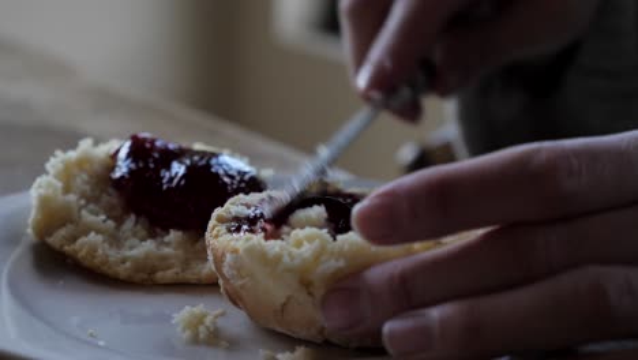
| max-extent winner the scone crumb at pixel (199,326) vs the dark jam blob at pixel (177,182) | the dark jam blob |
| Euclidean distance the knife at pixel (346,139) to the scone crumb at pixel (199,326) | 9 cm |
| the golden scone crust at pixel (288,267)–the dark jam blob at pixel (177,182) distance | 6 cm |
